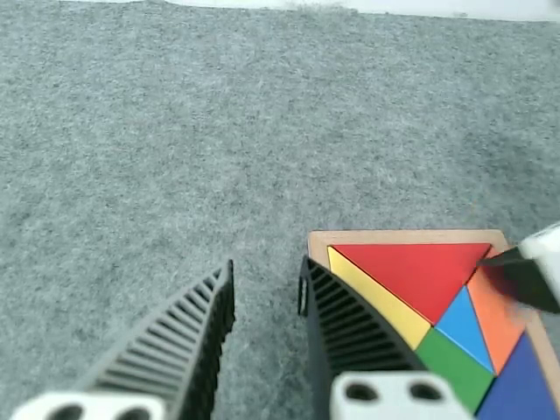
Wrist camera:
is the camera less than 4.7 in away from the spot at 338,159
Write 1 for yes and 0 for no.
0

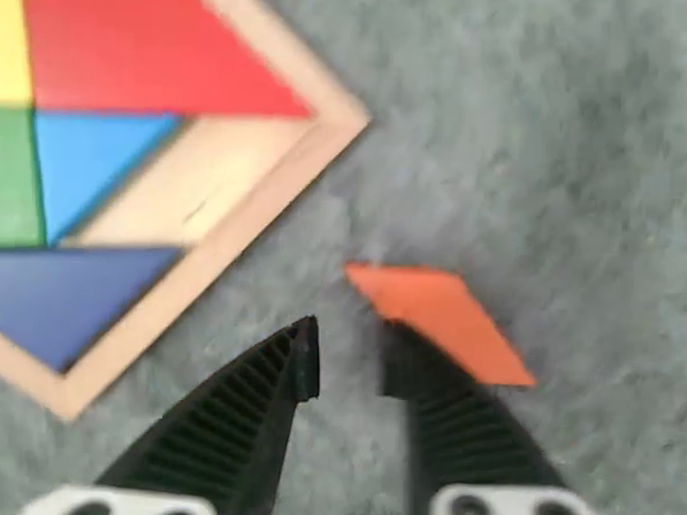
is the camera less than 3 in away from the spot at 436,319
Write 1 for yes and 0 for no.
0

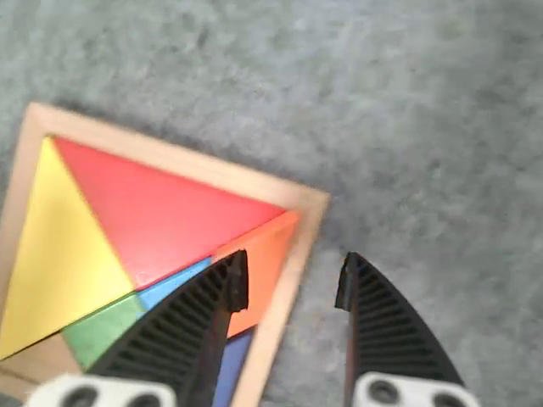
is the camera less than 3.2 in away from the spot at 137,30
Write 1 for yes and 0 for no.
0

